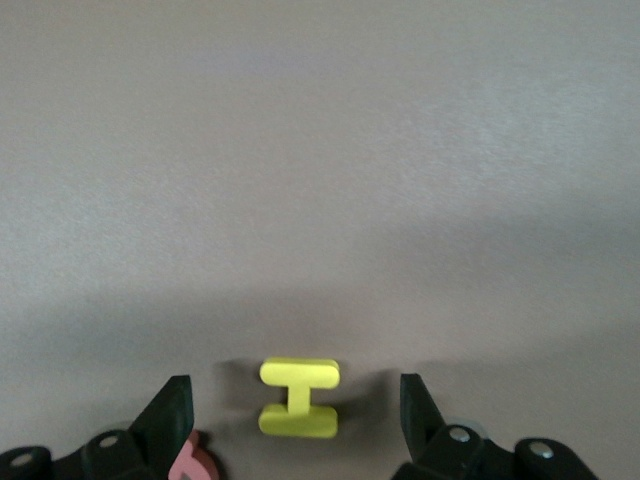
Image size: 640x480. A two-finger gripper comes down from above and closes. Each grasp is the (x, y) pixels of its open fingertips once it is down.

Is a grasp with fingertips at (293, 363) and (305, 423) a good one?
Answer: No

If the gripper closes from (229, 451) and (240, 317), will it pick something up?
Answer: No

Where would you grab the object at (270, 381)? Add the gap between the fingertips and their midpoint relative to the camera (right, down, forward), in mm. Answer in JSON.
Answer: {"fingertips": [[235, 390], [364, 395]], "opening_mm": 55, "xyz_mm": [-10, 64, 162]}

